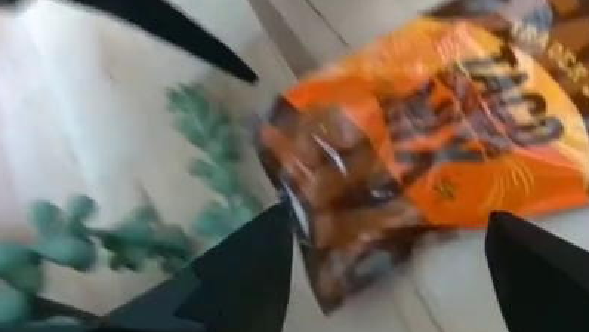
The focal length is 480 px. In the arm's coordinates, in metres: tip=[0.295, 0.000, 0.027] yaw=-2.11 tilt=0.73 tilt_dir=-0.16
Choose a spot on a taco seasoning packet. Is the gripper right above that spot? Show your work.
Taco seasoning packet: pixel (521, 105)
Spot straight below the gripper: (415, 240)
Error right in the picture ≈ 0.032 m
Error up in the picture ≈ 0.039 m
Picture right, in the arm's axes = (cos(yaw), sin(yaw)) = (cos(-2.11), sin(-2.11)) = (-0.513, -0.858)
Picture up, in the arm's axes = (-sin(yaw), cos(yaw)) = (0.858, -0.513)
Move = error right × picture right + error up × picture up = 0.032 × (-0.513, -0.858) + 0.039 × (0.858, -0.513) = (0.017, -0.047) m
Target = tip + move = (0.295, 0.000) + (0.017, -0.047) = (0.312, -0.047) m
Length of the move = √(0.017² + (-0.047)²) = 0.050 m
Lined up (within 0.02 m)? 0.050 ≥ 0.02, so no
